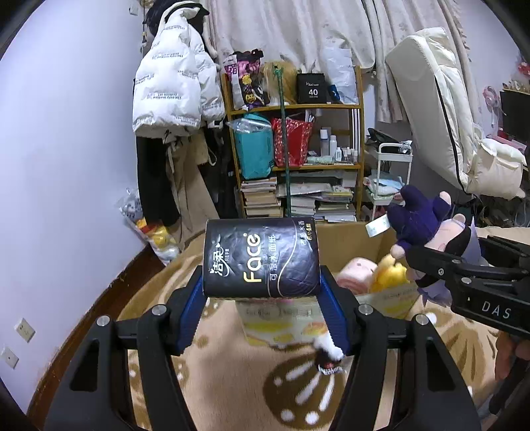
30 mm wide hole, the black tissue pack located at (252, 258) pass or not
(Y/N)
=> N.
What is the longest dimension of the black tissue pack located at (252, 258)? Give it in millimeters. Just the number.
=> 62
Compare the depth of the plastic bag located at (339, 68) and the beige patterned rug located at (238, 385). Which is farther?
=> plastic bag
